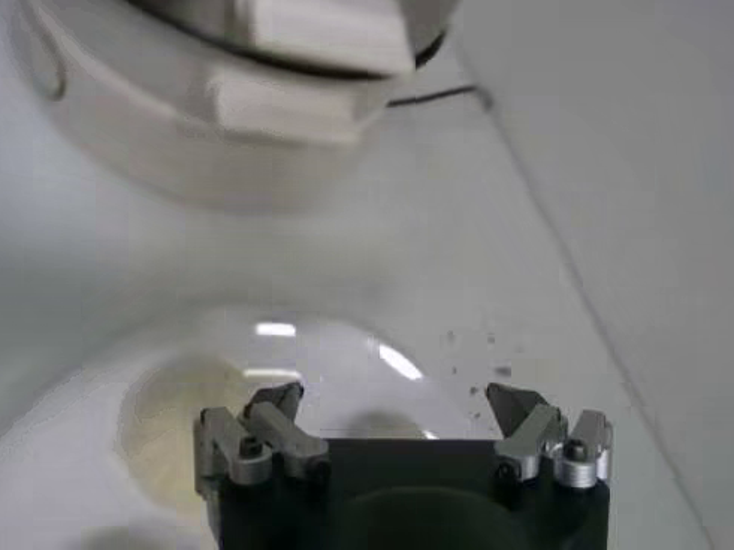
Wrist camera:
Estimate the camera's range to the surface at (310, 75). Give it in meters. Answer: 0.299 m
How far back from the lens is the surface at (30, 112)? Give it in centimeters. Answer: 33.0 cm
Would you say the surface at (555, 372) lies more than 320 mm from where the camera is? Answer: yes
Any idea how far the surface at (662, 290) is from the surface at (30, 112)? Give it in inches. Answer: 21.2 in
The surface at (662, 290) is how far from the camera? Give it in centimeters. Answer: 45.9 cm
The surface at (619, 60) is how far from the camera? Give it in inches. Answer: 18.9 in
